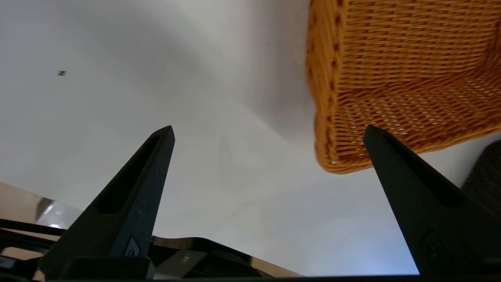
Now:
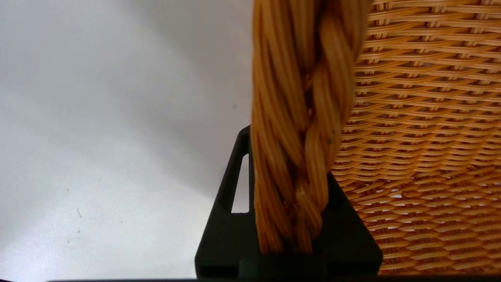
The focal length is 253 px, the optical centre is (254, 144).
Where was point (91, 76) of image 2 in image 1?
[184, 27]
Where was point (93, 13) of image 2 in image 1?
out of view
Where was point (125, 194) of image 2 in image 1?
[191, 122]
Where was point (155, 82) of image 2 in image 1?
[220, 30]
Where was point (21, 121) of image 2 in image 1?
[137, 61]
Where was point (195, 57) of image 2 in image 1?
[243, 12]
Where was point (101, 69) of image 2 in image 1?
[190, 22]
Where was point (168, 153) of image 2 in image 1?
[223, 83]
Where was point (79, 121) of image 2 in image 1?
[171, 60]
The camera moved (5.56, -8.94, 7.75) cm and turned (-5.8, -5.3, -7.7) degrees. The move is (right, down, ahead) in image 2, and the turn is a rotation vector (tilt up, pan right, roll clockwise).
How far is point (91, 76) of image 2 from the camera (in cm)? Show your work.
In image 1: (184, 27)
Lens distortion: small
Corrected for the turn = (184, 27) rotated by (5.8, 5.3, 7.7) degrees = (224, -10)
Shift in x = 224 - 91 = 133 px
Pixels from centre = 224 - 254 = -30 px
Depth = (focal length * move right - pixels from centre * move ahead) / shift = (253 * 5.56 - (-30) * 7.75) / 133 = (1406.68 - (-232.5)) / 133 = 1639.18 / 133 = 12.3 cm
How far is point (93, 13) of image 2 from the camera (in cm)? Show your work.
In image 1: out of view, so can't triangulate
Depth by eye ≈ 10.6 cm
